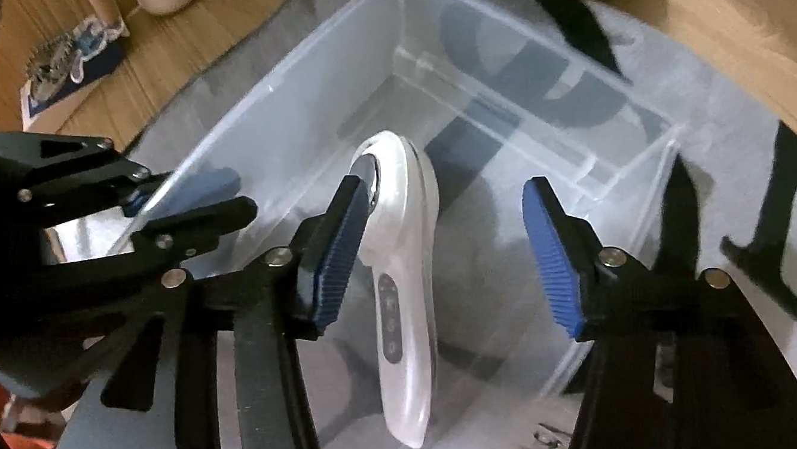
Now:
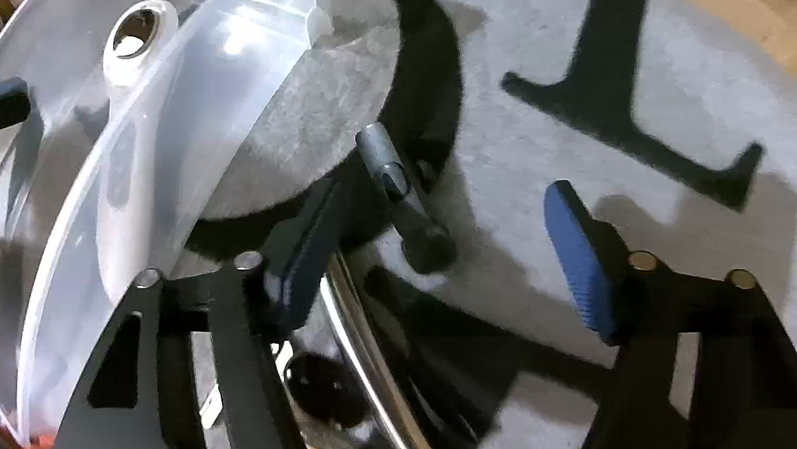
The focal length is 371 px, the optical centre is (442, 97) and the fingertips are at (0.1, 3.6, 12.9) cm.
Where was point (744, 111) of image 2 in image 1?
out of view
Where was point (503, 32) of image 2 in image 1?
[723, 198]
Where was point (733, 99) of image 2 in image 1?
out of view
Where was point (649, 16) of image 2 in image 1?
out of view
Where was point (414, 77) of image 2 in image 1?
[672, 238]
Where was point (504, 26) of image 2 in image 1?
[724, 193]
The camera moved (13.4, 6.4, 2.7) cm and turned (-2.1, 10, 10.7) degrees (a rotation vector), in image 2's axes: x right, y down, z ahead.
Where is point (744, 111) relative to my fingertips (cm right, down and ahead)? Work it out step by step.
Match in image 1: out of view, so can't triangulate
Depth by eye ≈ 18.3 cm
Right of the camera ≈ 19.7 cm
Down from the camera ≈ 0.9 cm
Offset = (right, down, depth) - fingertips = (19.7, 0.9, 18.3) - (0.1, 3.6, 12.9) = (19.6, -2.7, 5.4) cm
Would the fingertips close on that exact spot? no
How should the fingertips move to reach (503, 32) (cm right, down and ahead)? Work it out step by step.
Match in image 1: (723, 198)
Lens distortion: too large to triangulate
Depth by eye ≈ 20.2 cm
Right of the camera = (x - centre x) · depth / focal length = (503 - 442) · 20.2 / 371 = 3.3 cm
Down from the camera = (y - centre y) · depth / focal length = (32 - 97) · 20.2 / 371 = -3.5 cm
Offset = (right, down, depth) - fingertips = (3.3, -3.5, 20.2) - (0.1, 3.6, 12.9) = (3.2, -7.1, 7.3) cm
Would the fingertips close on that exact spot? no
